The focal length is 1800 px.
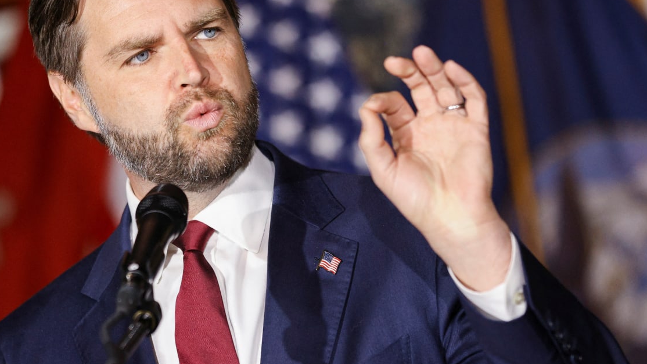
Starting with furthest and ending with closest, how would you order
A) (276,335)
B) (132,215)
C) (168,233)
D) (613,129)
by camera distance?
(613,129), (132,215), (276,335), (168,233)

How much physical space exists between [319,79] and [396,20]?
122 centimetres

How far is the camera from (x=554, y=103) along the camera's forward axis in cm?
624

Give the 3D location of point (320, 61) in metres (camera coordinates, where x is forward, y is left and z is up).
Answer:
(6.73, 0.01, 0.45)

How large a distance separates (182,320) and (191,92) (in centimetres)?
37

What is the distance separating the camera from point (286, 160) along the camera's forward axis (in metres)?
3.24

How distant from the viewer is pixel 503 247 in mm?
2386

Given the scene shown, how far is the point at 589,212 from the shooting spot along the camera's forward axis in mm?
6079

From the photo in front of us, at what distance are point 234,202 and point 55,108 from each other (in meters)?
3.84

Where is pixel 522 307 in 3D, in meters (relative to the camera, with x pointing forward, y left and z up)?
(2.36, -0.26, -0.16)

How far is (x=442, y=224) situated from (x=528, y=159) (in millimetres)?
3859

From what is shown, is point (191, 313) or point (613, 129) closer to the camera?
point (191, 313)

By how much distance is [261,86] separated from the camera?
662 cm

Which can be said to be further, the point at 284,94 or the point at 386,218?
the point at 284,94

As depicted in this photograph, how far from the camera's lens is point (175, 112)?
287 centimetres

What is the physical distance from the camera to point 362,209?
305 cm

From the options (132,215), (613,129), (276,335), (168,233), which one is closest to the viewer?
(168,233)

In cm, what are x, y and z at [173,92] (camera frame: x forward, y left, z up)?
(287, 24, 14)

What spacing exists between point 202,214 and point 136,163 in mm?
145

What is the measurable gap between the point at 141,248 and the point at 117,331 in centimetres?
103

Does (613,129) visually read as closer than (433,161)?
No

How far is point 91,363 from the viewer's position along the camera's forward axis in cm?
297

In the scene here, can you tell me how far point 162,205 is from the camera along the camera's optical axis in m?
2.31
